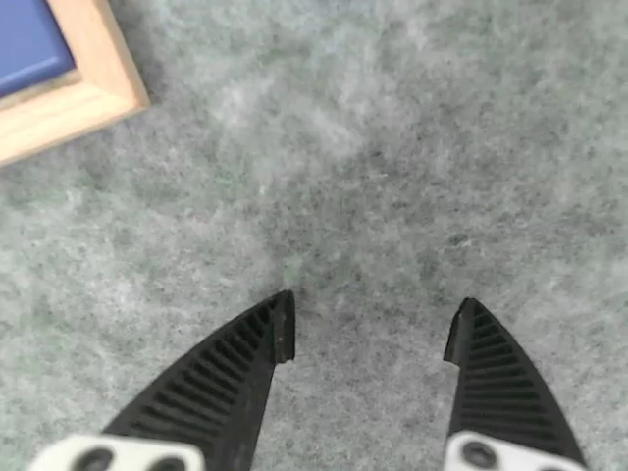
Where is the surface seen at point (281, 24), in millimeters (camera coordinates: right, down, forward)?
(-10, -51, 107)

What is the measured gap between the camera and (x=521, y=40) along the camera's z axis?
0.363 feet

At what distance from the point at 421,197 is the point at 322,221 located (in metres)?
0.027

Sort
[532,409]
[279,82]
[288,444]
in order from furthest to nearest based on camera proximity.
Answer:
[288,444] > [279,82] > [532,409]

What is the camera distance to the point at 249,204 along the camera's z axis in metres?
0.117

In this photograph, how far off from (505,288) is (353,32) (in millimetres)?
80

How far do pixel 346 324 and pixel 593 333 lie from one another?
0.072 metres

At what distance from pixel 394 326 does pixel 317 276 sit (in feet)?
0.088

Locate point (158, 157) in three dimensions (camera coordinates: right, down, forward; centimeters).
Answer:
(-4.2, -2.0, 11.3)

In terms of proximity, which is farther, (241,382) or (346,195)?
(346,195)

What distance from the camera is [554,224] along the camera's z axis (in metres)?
0.122

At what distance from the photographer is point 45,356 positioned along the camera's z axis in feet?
0.407

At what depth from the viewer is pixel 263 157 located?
11.4 cm

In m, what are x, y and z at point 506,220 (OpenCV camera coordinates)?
(0.050, -0.004, 0.121)

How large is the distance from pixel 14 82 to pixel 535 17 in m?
0.121

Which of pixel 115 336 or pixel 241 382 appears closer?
pixel 241 382

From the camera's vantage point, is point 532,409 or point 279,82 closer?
point 532,409

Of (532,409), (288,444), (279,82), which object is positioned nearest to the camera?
(532,409)

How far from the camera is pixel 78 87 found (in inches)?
3.90

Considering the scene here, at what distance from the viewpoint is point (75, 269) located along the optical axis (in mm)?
119

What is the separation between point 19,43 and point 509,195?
4.78 inches

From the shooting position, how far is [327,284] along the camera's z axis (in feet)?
0.403

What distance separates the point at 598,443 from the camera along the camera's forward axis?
139mm
